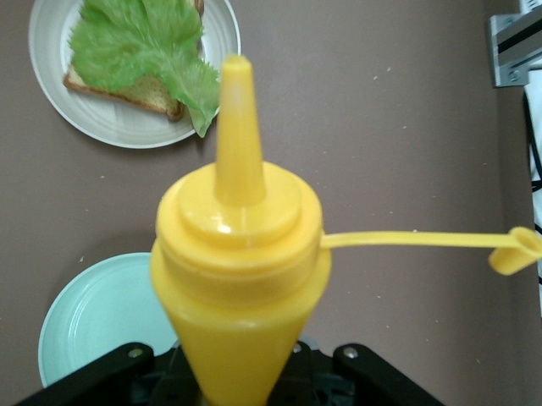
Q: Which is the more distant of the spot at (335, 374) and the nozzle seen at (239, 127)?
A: the spot at (335, 374)
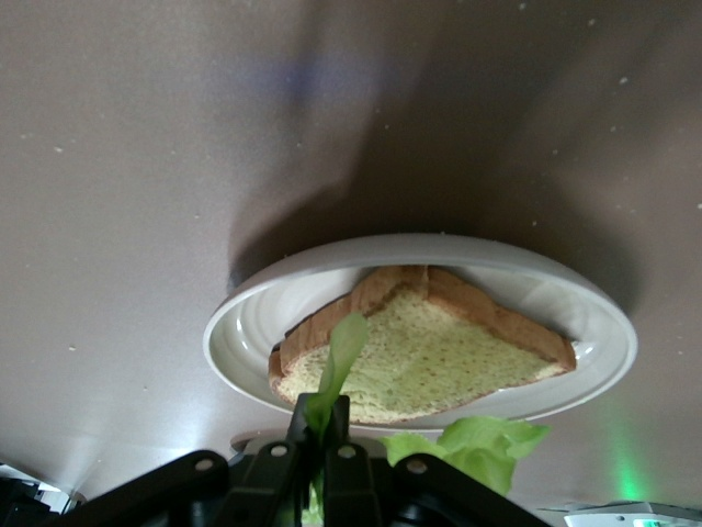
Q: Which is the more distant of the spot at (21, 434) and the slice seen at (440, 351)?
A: the spot at (21, 434)
